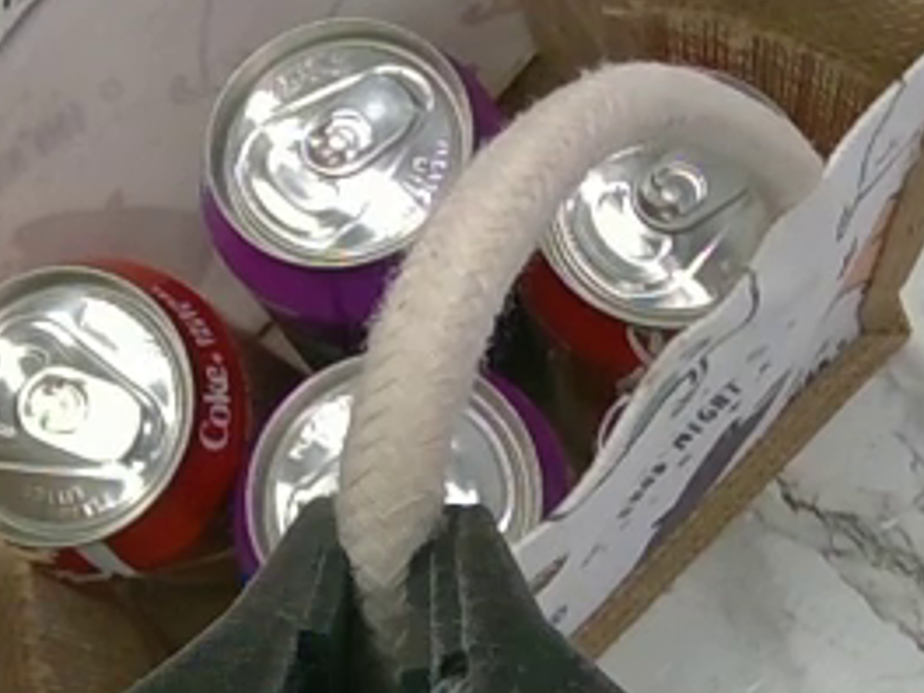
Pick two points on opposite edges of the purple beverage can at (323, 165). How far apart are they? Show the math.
Actual span ≈ 6.1 cm
Edges: (246, 283), (411, 32)
Span in pixels = √((411 - 246)² + (283 - 32)²) = 300 px
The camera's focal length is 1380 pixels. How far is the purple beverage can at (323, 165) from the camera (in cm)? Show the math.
Distance from the camera = focal length · actual span / span in pixels = 1380 · 6.1 / 300 = 28.1 cm
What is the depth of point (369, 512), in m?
0.128
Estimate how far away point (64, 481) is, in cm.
26.0
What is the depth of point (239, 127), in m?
0.280
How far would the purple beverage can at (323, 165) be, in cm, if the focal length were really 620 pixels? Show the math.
Distance from the camera = focal length · actual span / span in pixels = 620 · 6.1 / 300 = 12.6 cm
